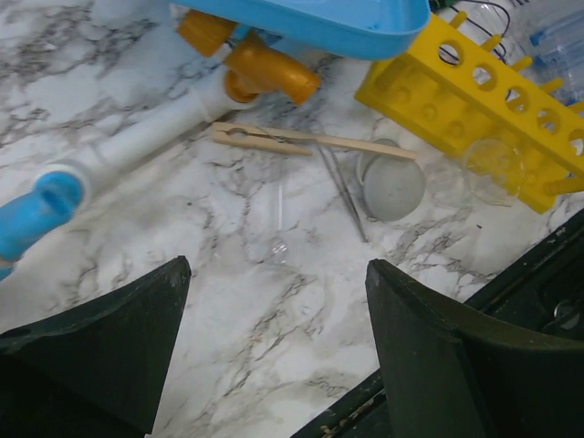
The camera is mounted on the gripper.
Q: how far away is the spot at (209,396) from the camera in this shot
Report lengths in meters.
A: approx. 0.309m
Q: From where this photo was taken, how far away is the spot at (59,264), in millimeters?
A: approx. 292mm
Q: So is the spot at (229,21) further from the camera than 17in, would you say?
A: no
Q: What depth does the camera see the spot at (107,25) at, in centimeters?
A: approx. 30.7cm
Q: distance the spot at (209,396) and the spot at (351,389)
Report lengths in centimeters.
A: approx. 13.0cm
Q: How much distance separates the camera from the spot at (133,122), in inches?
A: approx. 12.1in
